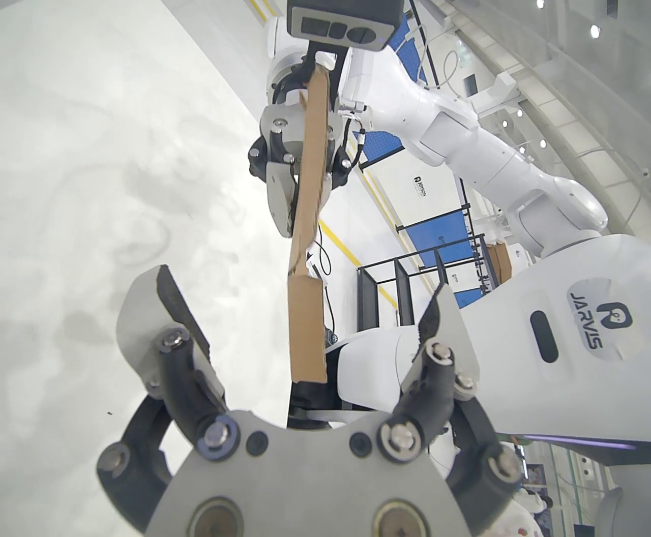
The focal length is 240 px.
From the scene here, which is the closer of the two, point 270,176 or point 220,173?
point 270,176

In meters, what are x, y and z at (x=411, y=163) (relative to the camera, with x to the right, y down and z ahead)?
(1.359, -1.477, 3.236)

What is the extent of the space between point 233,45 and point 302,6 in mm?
2162

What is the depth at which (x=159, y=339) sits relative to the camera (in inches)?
3.04

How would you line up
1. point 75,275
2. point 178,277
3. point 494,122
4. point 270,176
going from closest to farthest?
point 270,176
point 75,275
point 178,277
point 494,122

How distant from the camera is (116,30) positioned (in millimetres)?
310

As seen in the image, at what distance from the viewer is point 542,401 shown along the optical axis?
28.9cm

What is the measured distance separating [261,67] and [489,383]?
2.450m

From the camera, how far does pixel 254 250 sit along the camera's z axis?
469 mm

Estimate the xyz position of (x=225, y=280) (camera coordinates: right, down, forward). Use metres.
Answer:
(-0.138, 0.013, 0.394)

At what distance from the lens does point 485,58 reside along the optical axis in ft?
13.920

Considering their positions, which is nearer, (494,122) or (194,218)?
(194,218)

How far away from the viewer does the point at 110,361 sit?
24.0 cm

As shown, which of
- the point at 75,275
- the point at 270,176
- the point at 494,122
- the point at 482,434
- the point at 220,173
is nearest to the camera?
the point at 482,434

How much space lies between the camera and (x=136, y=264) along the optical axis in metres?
0.284

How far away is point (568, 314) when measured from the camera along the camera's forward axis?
280 millimetres

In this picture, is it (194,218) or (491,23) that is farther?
(491,23)

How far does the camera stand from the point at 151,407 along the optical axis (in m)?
0.078

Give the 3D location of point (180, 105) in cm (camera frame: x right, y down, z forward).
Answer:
(-21.6, -27.7, 38.7)

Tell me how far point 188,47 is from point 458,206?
4004 millimetres

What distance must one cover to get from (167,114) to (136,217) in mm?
190

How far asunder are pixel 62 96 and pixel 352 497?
1.405 ft

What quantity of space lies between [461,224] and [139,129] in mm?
4270
